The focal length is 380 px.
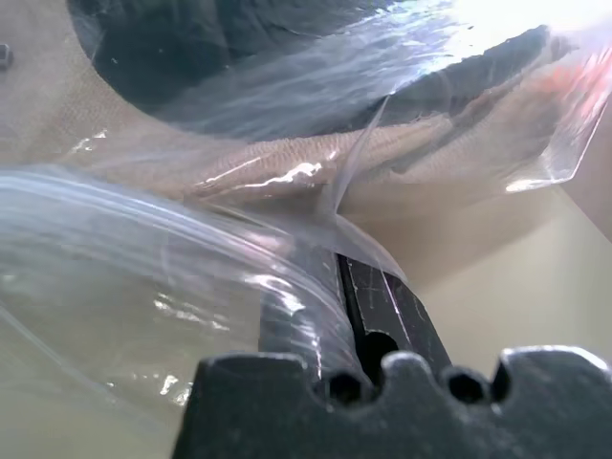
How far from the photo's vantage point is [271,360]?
0.197ft

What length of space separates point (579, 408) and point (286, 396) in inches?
1.51

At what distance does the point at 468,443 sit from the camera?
4.7cm

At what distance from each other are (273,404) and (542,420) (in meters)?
0.035

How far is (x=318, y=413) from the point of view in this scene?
5.2 centimetres

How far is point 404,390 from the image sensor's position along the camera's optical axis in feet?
0.185

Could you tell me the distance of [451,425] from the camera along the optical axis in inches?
1.96

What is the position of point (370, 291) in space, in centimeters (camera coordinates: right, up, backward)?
(1.3, -1.2, -7.3)

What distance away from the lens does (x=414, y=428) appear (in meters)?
0.051

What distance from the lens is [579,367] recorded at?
52 mm

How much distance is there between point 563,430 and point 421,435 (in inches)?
0.67

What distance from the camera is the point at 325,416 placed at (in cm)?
5.2

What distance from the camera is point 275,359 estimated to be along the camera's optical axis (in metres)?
0.061

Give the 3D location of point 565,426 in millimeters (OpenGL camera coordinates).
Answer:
(33, -24, -46)

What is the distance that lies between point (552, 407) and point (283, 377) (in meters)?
0.036

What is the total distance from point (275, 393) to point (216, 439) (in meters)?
0.011

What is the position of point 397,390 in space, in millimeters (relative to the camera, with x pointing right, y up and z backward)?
(15, -25, -57)
